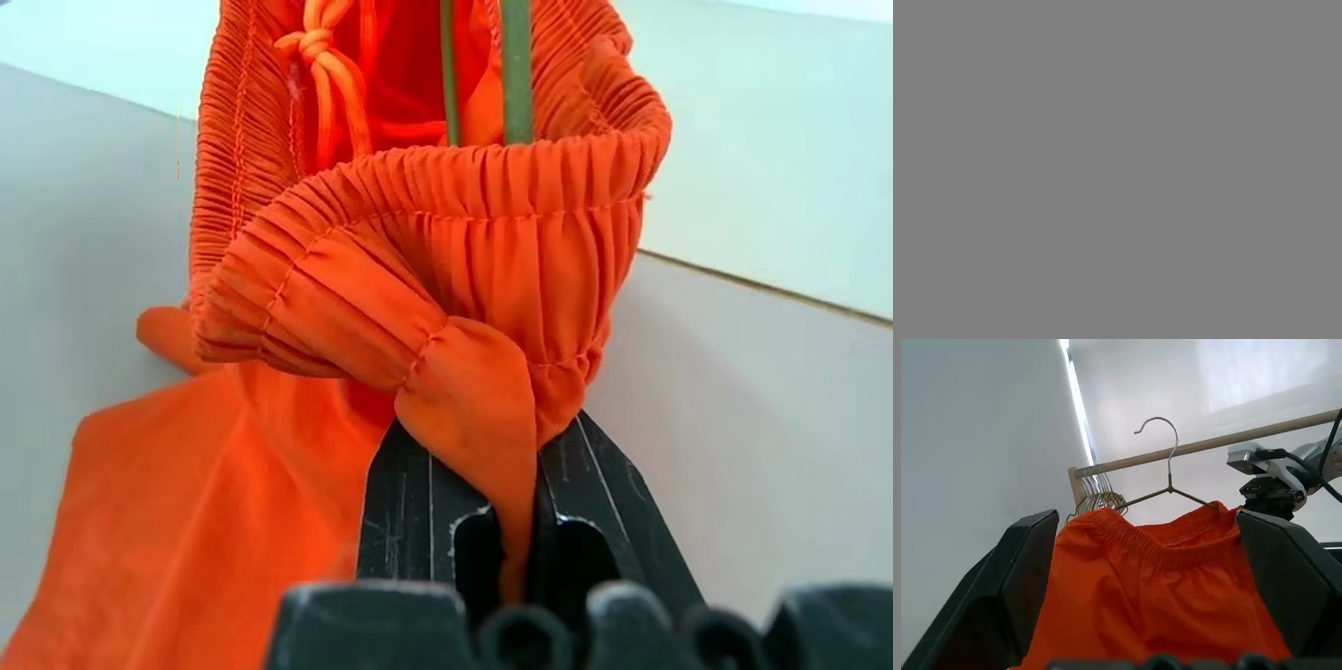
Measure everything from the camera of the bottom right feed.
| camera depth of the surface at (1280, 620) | 8.2 centimeters |
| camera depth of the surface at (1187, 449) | 75.1 centimeters |
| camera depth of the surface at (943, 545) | 63.9 centimeters |
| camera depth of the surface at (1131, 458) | 79.3 centimeters |
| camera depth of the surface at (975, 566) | 6.8 centimeters |
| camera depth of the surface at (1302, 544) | 7.3 centimeters |
